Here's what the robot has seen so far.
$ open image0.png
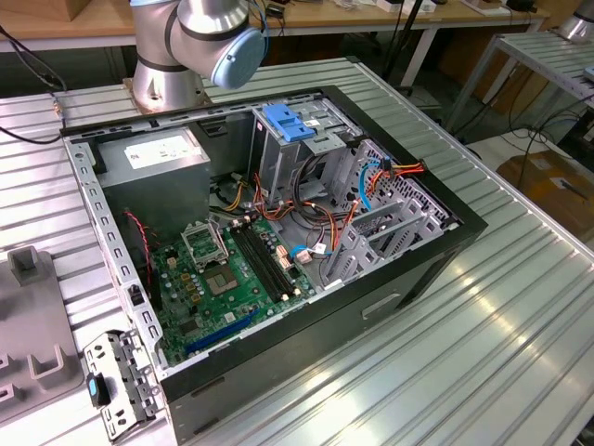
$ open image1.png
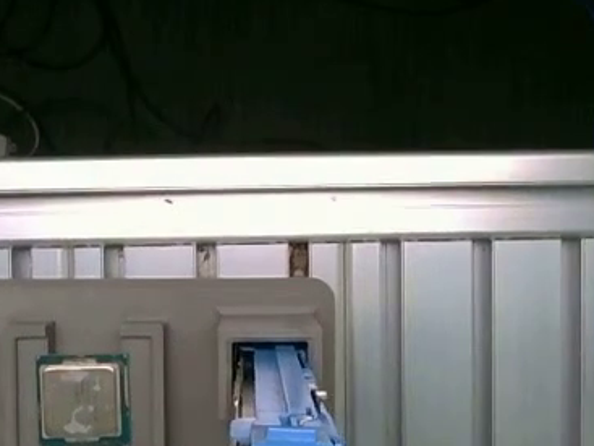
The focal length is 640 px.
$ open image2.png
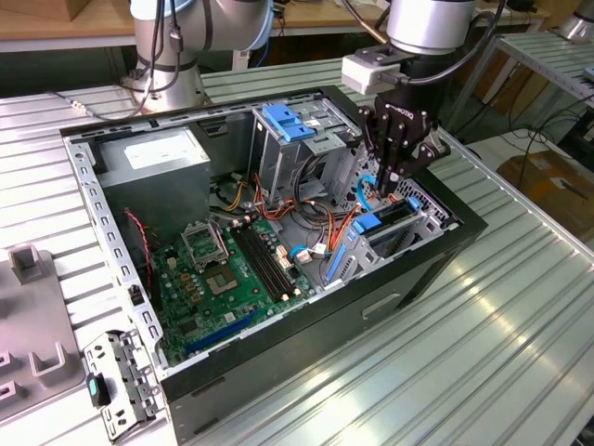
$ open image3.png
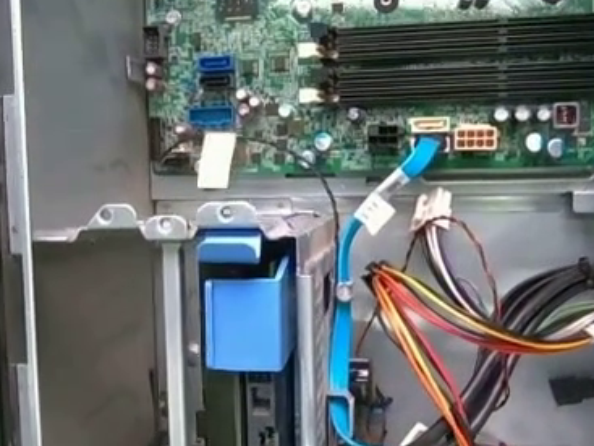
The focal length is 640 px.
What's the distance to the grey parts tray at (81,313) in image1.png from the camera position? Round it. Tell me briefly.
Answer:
26 cm.
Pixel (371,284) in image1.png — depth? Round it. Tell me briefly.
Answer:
About 28 cm.
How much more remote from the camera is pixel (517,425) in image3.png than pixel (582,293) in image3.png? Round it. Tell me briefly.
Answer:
By about 6 cm.
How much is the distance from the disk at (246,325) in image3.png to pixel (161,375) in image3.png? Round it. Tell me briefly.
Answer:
Around 18 cm, point to point.
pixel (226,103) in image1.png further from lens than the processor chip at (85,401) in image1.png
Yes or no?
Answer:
yes
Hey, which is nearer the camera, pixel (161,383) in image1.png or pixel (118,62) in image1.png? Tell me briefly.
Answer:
pixel (161,383) in image1.png
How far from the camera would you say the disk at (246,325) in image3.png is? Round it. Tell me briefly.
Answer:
Close to 18 cm.
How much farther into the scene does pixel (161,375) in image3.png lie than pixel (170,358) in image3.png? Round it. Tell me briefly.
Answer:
Something like 16 cm.
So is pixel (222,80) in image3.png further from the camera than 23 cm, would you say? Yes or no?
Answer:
yes
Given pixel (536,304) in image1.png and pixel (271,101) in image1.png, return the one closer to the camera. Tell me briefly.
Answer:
Going with pixel (536,304) in image1.png.
